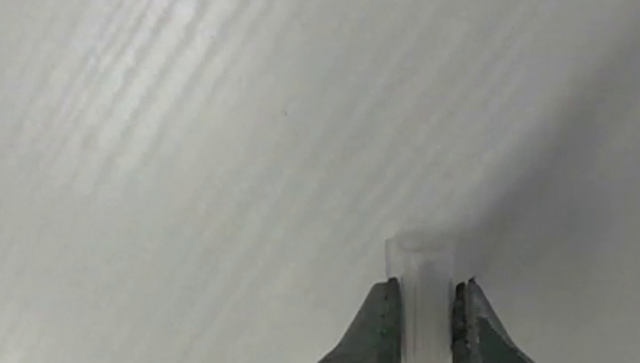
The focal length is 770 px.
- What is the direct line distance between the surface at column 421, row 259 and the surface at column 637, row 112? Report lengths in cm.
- Measured in 3D, the distance from the surface at column 421, row 259 to the surface at column 637, row 112 is 5.0 cm.
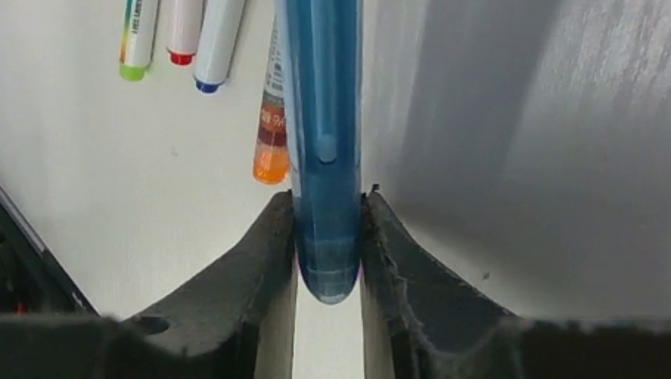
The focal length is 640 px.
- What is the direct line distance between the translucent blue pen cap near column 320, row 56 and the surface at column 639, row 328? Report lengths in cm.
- Measured in 3D, the distance from the translucent blue pen cap near column 320, row 56 to the surface at column 639, row 328 is 6.9 cm.
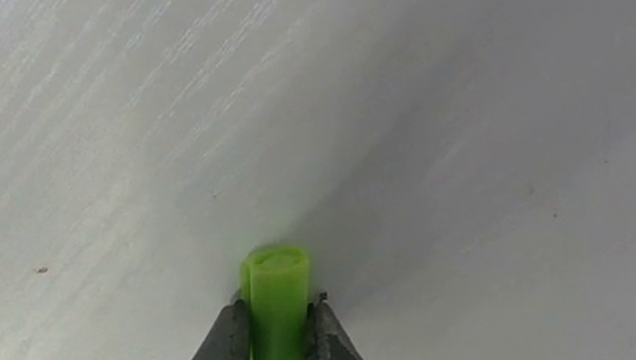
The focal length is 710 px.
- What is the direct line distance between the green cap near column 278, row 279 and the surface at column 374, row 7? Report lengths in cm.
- Measured in 3D, the distance from the green cap near column 278, row 279 to the surface at column 374, row 7 is 5.2 cm.
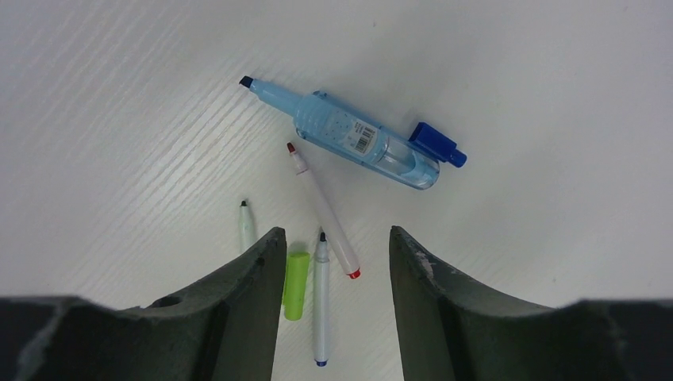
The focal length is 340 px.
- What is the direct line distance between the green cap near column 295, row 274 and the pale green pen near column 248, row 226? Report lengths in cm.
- Measured in 3D, the distance from the green cap near column 295, row 274 to the pale green pen near column 248, row 226 is 3.9 cm.
